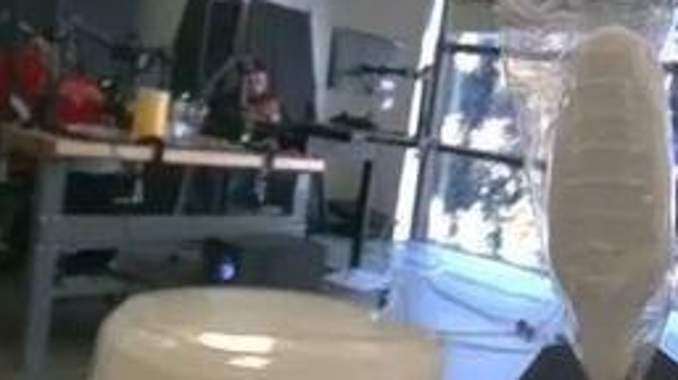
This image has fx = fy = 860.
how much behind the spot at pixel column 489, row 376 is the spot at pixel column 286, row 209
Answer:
0.61 metres
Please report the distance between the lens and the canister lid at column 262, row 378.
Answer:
0.24 metres
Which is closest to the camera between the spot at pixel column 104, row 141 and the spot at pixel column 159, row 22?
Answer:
the spot at pixel column 104, row 141
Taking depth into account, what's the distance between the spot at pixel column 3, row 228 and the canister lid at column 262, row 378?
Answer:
3.86 metres
